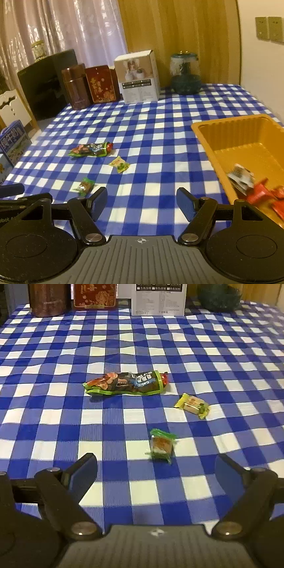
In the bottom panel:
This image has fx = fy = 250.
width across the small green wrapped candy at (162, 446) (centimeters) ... 2.8
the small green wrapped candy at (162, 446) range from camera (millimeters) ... 263
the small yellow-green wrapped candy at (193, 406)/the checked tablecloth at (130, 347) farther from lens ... checked tablecloth
